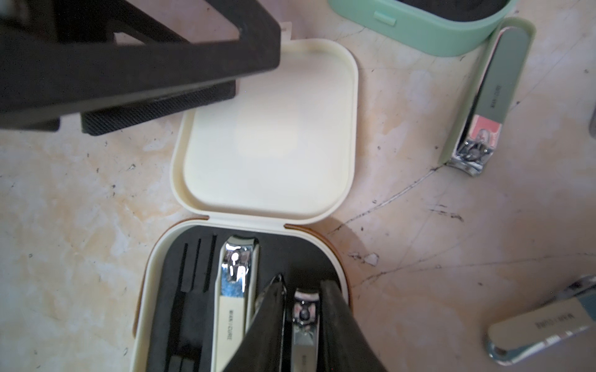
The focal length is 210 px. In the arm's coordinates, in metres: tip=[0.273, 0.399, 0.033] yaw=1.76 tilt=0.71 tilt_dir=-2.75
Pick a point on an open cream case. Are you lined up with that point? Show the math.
Open cream case: at (154, 261)
Where the gripper would land if lowered vertically: (298, 303)
Error right in the image ≈ -0.082 m
Error up in the image ≈ 0.015 m
Image right, in the arm's axes = (cos(yaw), sin(yaw)) = (cos(1.76), sin(1.76)) = (-0.188, 0.982)
Image up, in the arm's axes = (-sin(yaw), cos(yaw)) = (-0.982, -0.188)
Move = error right * image right + error up * image up = -0.082 * (-0.188, 0.982) + 0.015 * (-0.982, -0.188) = (0.001, -0.083) m
Target = tip + move = (0.273, 0.399) + (0.001, -0.083) = (0.274, 0.316) m
Distance to move = sqrt(0.001^2 + (-0.083)^2) = 0.083 m
Lined up (within 0.02 m)? 0.083 >= 0.02, so no
